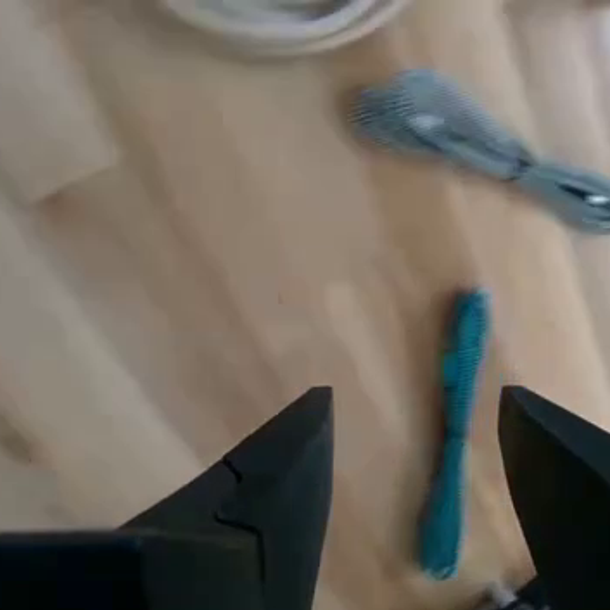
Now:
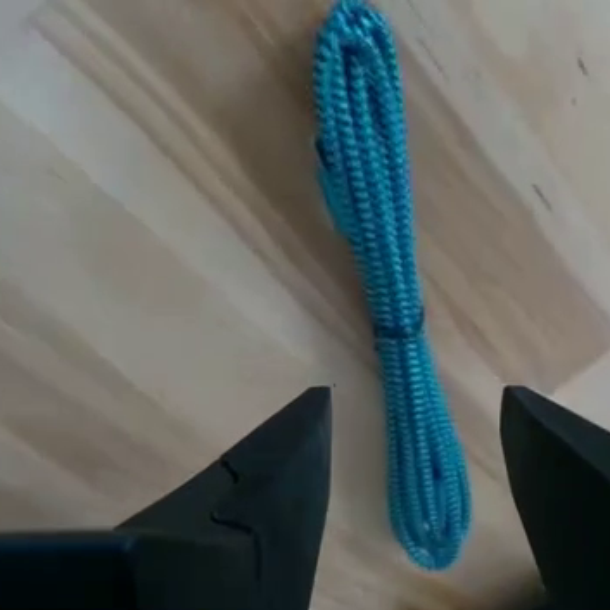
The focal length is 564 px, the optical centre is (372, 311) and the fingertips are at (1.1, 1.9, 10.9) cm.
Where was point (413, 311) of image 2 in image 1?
[468, 421]
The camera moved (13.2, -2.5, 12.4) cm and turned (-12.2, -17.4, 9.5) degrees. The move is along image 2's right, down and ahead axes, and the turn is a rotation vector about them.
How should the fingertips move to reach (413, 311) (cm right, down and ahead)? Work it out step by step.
Same point in image 1: (468, 421)
Lens distortion: small
Without the rotation = (468, 421) rotated by (12.2, 17.4, -9.5) degrees = (665, 270)
Parallax in x = 665 − 413 = 252 px
Pixels from centre = 665 − 372 = 293 px
Depth = (focal length × move right − pixels from centre × move ahead) / parallax = (564 × 13.2 − 293 × 12.4) / 252 = (7444.8 − 3633.2) / 252 = 3811.6 / 252 = 15.1 cm
Right of the camera = (x − centre x) × depth / focal length = (413 − 372) × 15.1 / 564 = 1.1 cm
Down from the camera = (y − centre y) × depth / focal length = (311 − 311) × 15.1 / 564 = 0.0 cm
From the fingertips = (right, down, depth) − fingertips = (1.1, 0.0, 15.1) − (1.1, 1.9, 10.9) = (0.0, -1.9, 4.2) cm
Between the fingers? no
